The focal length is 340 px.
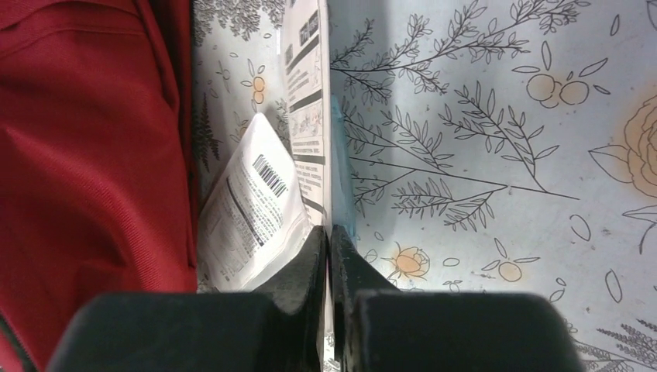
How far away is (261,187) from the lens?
0.204m

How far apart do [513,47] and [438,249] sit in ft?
0.303

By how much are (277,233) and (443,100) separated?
0.395 feet

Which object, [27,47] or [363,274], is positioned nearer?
[363,274]

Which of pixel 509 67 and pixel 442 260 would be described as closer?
pixel 509 67

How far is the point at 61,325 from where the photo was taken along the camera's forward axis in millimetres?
151

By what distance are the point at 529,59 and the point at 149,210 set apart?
0.582ft

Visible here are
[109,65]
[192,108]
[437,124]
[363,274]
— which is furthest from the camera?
[192,108]

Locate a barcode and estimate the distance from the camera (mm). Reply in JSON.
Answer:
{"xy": [270, 175], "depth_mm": 198}

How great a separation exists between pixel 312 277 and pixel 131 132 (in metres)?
0.133

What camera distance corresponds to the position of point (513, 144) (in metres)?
0.131

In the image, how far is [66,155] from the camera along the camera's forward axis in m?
0.146

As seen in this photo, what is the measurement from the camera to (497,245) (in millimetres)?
146

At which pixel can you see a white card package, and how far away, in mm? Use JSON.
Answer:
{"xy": [310, 101], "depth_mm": 144}

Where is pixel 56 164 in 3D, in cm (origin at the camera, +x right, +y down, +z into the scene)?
(-12.1, -1.1, 14.6)

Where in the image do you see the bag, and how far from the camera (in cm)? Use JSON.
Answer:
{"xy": [93, 154], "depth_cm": 15.2}

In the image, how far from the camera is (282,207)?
0.197m

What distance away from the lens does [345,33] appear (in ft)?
0.529

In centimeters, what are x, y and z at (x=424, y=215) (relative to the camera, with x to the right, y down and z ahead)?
(4.5, 1.2, 16.3)

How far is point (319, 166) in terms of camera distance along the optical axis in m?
0.140
